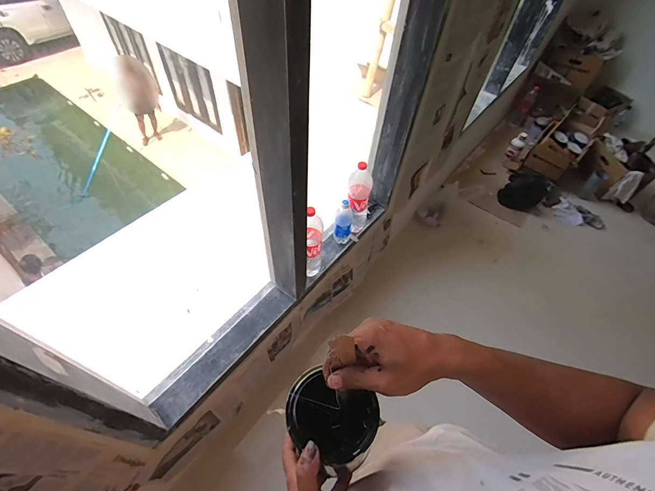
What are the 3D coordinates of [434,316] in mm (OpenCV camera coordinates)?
(687, 453, 2097)

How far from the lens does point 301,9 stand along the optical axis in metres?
0.473

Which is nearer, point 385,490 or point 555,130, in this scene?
point 385,490

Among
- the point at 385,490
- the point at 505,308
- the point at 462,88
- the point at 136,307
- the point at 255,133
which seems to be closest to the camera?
the point at 385,490

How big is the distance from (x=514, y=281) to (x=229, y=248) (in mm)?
1525

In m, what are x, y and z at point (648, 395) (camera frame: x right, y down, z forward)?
(0.330, 0.155, 0.338)

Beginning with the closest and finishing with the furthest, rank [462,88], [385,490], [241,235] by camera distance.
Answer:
1. [385,490]
2. [462,88]
3. [241,235]

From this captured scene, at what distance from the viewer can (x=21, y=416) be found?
0.467 m

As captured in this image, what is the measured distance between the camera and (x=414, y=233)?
1953 millimetres

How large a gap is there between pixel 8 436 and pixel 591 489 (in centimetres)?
68.6

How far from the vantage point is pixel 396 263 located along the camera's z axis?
205.5 centimetres

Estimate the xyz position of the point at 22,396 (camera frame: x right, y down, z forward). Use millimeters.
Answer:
(-419, 208, 451)

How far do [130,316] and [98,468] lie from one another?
2.751 feet

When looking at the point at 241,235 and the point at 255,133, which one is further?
the point at 241,235

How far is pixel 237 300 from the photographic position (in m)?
1.626

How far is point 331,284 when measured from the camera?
52.35 inches

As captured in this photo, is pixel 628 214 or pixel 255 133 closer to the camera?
pixel 255 133

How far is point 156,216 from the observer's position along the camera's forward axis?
4.882ft

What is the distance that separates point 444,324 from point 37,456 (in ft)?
6.482

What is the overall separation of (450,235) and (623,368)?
1.102m

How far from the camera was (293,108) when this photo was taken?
1.889ft

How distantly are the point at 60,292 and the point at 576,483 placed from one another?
64.25 inches

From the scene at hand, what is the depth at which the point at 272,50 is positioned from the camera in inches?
20.03
